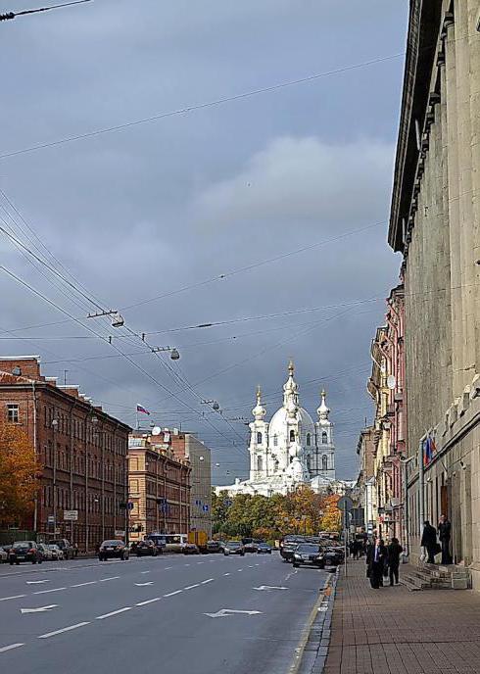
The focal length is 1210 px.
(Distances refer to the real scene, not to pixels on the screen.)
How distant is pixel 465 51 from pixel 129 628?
2173 centimetres

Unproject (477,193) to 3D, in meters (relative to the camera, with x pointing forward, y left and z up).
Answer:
(31.69, -6.22, 3.76)

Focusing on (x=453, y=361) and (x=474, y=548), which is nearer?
(x=474, y=548)

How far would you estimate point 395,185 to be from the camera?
2416 inches

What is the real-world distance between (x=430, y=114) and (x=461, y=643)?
3337cm

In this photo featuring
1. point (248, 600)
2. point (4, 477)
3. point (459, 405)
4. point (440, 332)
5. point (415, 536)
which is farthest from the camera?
point (4, 477)

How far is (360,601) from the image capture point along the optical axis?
1086 inches

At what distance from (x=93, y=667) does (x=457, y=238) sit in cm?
2518

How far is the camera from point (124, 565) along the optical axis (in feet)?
198

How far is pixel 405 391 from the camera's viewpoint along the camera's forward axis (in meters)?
70.1

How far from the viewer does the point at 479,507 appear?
98.8ft

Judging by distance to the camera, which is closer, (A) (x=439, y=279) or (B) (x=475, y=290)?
(B) (x=475, y=290)

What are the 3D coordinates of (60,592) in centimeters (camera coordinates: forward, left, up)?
(3189, 474, -672)

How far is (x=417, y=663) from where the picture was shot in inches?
553

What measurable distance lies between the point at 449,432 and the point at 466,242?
23.7 ft

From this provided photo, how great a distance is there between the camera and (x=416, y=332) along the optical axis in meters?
57.2

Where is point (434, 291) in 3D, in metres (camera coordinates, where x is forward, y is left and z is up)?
(46.91, -7.54, 1.77)

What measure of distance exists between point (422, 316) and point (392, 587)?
799 inches

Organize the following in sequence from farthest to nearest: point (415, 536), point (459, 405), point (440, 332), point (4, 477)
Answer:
point (4, 477)
point (415, 536)
point (440, 332)
point (459, 405)

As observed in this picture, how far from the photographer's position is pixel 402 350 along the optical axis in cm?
7519

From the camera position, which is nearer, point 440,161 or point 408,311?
point 440,161

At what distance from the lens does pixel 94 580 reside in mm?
39531

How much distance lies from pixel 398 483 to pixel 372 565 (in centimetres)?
4505
